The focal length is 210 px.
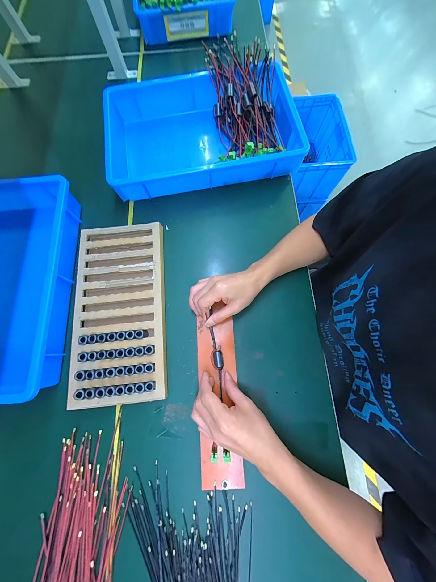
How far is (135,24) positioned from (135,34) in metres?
0.018

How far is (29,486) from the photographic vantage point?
42.5 centimetres

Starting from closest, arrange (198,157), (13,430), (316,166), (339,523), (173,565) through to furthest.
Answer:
(339,523) → (173,565) → (13,430) → (198,157) → (316,166)

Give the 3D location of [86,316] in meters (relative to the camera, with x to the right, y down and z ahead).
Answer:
(-0.257, 0.049, 0.408)

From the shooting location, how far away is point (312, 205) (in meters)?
1.049

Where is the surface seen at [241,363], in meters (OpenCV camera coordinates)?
(0.045, 0.139, 0.400)

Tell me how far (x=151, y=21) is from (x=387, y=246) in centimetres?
79.7

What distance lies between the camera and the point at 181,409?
1.262 feet

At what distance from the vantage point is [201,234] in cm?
48.1

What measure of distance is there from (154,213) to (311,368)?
1.553ft

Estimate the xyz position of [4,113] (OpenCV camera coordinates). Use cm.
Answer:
(-58.6, -48.7, 57.2)

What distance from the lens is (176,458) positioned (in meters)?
0.363

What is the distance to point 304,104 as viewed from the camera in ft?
2.970

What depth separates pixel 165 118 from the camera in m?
0.548

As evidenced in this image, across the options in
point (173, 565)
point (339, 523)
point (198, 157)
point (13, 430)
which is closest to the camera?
point (339, 523)

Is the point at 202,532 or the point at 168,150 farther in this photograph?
the point at 168,150

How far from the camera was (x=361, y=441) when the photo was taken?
332mm

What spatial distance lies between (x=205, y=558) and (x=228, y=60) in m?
0.933

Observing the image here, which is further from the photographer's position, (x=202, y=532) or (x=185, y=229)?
(x=185, y=229)

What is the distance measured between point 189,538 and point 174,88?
0.893 metres

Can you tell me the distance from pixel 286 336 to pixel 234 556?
35.4 centimetres

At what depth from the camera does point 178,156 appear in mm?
508

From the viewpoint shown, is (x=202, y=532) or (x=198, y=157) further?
(x=198, y=157)
